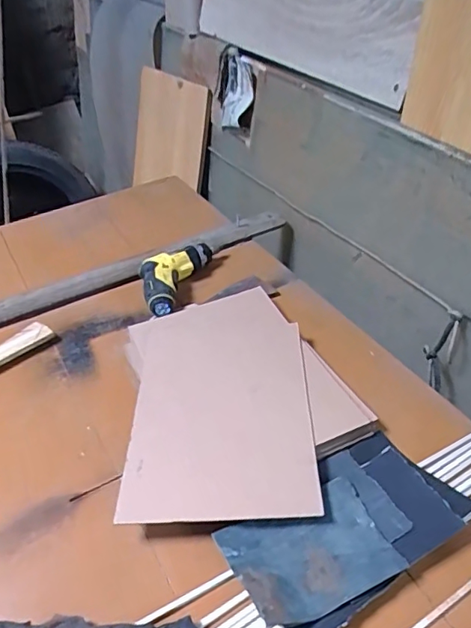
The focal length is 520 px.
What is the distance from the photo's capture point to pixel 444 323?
706 millimetres

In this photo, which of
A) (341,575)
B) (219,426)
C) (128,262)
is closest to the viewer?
(341,575)

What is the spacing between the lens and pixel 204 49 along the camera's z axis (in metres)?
1.185

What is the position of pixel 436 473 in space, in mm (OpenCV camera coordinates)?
(224, 177, 563)

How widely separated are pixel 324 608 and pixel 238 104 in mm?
968

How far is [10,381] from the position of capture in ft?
2.375

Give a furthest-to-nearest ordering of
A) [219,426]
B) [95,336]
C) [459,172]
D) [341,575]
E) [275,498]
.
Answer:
[95,336] → [459,172] → [219,426] → [275,498] → [341,575]

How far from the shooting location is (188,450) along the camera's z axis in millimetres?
577

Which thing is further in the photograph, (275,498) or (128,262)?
(128,262)

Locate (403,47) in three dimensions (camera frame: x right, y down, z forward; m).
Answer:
(0.234, -0.367, 0.740)

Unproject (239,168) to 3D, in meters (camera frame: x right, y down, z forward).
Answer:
(0.009, -0.319, 1.172)

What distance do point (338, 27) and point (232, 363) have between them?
1.857 feet

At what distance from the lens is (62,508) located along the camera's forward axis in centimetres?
56.7

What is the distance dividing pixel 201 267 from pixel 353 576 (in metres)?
0.560

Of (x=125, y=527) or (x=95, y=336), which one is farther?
(x=95, y=336)

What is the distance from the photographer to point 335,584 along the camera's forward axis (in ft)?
1.516

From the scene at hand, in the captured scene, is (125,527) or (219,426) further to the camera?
(219,426)

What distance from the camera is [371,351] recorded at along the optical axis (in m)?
0.726

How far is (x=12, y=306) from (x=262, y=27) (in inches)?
27.04

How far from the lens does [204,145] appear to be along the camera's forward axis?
1267mm

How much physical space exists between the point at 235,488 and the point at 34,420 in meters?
0.304

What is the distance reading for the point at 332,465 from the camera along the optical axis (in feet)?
1.852

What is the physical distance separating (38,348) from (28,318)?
0.088m
